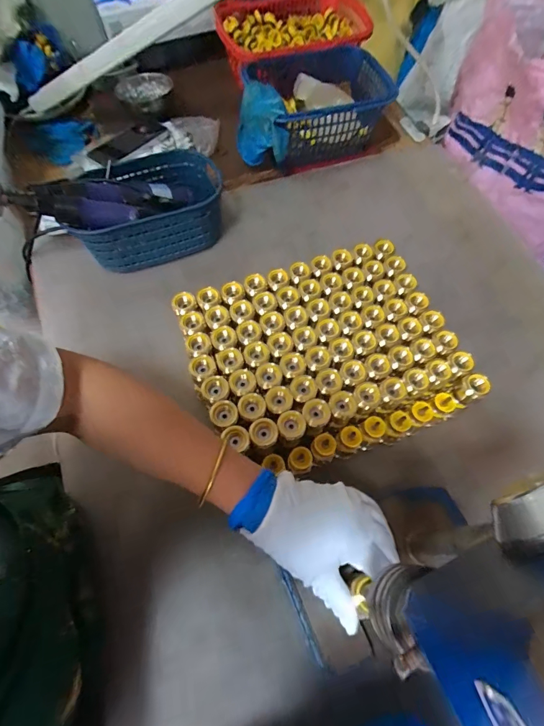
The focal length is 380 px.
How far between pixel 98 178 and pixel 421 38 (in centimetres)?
93.9

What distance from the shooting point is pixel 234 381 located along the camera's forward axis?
1.429ft

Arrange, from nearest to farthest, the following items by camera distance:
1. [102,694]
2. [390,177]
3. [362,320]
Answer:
[102,694]
[362,320]
[390,177]

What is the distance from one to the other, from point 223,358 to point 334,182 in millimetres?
425

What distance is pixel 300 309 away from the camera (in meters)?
0.48

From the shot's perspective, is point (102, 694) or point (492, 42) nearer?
point (102, 694)

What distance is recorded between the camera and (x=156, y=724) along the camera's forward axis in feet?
1.15

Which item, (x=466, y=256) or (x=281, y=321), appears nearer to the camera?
(x=281, y=321)

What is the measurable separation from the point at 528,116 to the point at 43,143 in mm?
859

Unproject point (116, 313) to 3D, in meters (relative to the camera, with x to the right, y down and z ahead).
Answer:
(-0.238, -0.075, 0.576)

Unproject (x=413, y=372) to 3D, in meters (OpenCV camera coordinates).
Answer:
(0.169, 0.011, 0.448)

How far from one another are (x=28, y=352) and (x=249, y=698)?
0.38m

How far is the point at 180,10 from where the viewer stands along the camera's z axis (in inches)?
18.88

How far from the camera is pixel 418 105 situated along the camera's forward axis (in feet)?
3.10

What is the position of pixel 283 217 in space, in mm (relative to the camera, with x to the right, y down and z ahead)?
(20, -249, 647)

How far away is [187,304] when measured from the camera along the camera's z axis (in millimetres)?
484

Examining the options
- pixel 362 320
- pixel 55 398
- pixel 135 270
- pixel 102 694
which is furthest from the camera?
pixel 135 270

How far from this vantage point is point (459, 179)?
2.238ft

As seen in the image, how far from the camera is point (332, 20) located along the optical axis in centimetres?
74.0

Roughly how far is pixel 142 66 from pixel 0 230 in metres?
0.51

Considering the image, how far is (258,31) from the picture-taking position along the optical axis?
2.307ft

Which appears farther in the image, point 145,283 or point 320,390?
point 145,283

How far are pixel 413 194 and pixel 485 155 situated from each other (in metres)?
0.16
